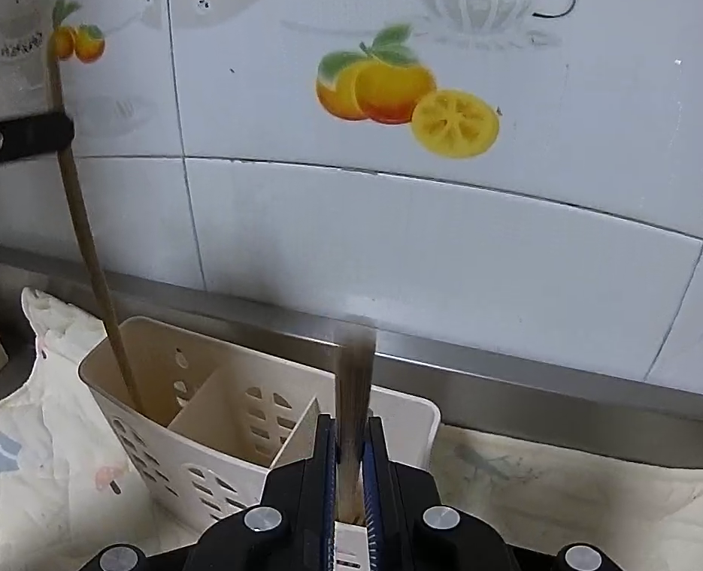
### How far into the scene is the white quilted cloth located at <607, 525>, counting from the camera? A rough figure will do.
approx. 27 cm

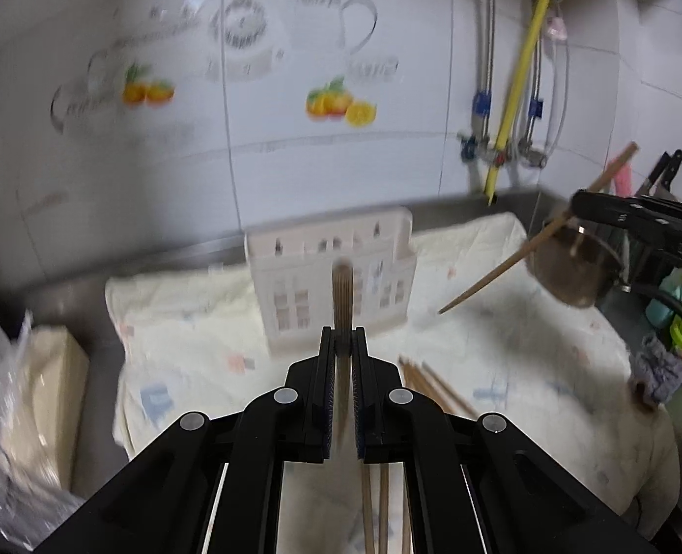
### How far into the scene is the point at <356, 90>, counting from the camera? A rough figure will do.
approx. 34 cm

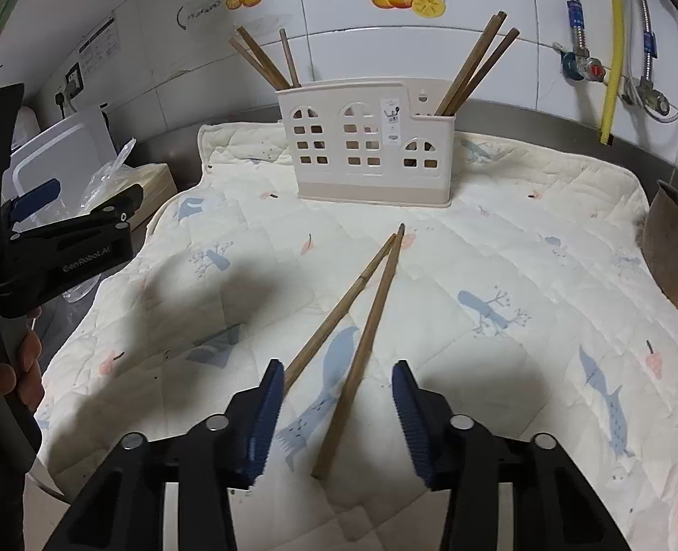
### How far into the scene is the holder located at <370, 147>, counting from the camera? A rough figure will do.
approx. 29 cm

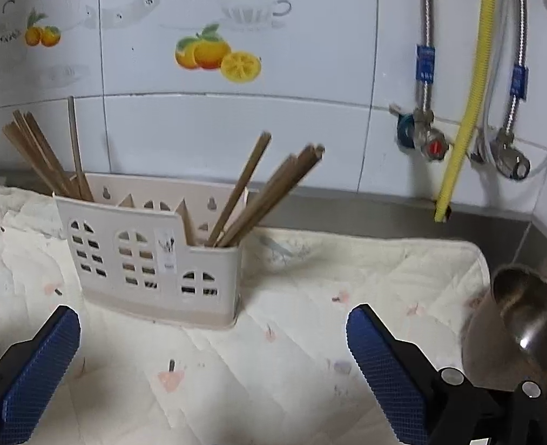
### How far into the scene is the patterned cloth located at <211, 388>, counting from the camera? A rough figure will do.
approx. 28 cm

